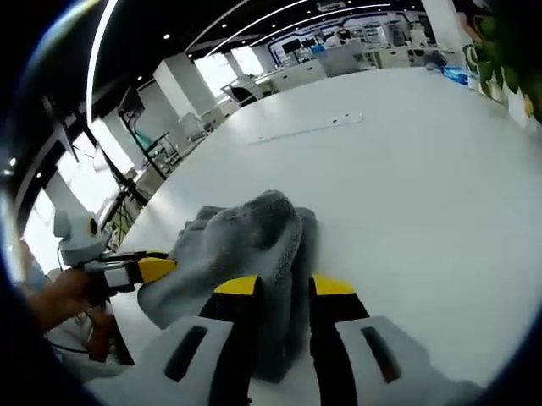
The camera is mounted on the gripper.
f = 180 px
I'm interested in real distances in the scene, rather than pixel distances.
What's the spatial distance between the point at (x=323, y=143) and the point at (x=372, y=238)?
My estimate is 20.5 centimeters.

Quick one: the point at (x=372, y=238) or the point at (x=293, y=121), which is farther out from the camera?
The farther one is the point at (x=293, y=121).

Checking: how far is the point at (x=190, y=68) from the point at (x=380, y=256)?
Best guess: 520.9 centimeters.

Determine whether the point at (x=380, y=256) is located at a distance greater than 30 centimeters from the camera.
no

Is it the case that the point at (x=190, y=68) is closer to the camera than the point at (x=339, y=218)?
no

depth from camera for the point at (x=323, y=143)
30.6 centimeters from the camera.

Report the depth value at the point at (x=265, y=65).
It's roughly 564.9 centimeters from the lens.

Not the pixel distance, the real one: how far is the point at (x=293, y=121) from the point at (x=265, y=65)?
Roughly 723.9 centimeters in a straight line.

